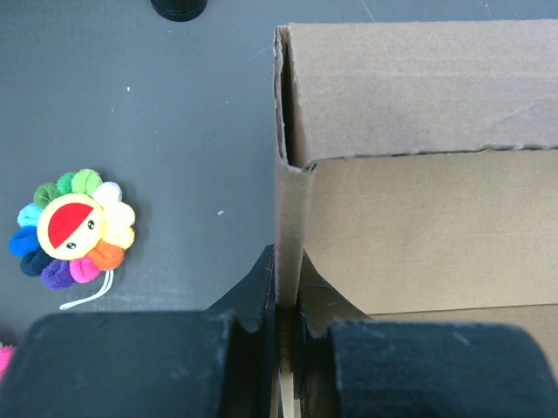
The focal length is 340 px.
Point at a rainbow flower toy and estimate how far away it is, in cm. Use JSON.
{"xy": [74, 235], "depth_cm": 19.5}
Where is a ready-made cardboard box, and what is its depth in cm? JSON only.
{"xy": [417, 185], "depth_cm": 14.4}
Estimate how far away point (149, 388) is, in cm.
3.0
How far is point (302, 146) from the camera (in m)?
0.07
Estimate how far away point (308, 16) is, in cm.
25.7
